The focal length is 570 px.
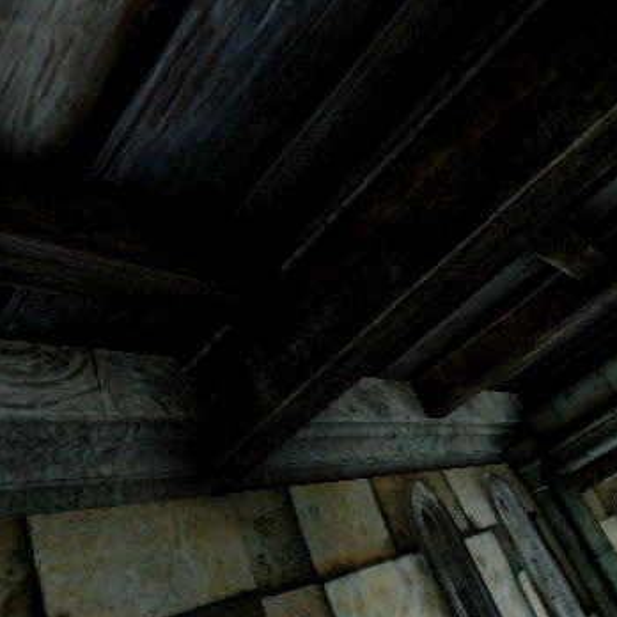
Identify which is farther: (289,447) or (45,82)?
(289,447)

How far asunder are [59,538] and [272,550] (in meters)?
0.86

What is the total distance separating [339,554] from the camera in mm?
2616

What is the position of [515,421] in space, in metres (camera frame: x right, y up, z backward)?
(1.73, -0.94, -4.49)

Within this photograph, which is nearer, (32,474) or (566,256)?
(32,474)

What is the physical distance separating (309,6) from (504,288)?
2.10 meters

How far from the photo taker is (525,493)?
419cm

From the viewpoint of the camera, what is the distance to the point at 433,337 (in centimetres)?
334

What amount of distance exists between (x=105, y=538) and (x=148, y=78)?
1.49 m

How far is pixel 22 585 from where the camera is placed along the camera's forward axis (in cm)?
177

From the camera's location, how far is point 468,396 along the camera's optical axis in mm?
3547

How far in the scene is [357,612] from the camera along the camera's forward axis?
2.45 metres

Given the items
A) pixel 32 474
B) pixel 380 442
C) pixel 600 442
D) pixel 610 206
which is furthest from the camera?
pixel 600 442

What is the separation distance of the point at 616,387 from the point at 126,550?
3.66 m

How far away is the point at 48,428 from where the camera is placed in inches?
79.5

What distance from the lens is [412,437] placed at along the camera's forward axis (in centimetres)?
349

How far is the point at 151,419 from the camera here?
7.40 feet

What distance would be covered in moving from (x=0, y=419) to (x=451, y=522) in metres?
2.46

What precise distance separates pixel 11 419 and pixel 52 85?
1062mm

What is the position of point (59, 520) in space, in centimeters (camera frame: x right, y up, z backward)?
(-82, -72, -196)

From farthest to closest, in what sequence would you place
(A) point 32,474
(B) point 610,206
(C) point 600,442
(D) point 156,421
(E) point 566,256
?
(C) point 600,442
(B) point 610,206
(E) point 566,256
(D) point 156,421
(A) point 32,474

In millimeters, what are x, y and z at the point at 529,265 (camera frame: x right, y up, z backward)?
(1233, 233, -3035)

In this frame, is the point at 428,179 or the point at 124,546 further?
the point at 124,546
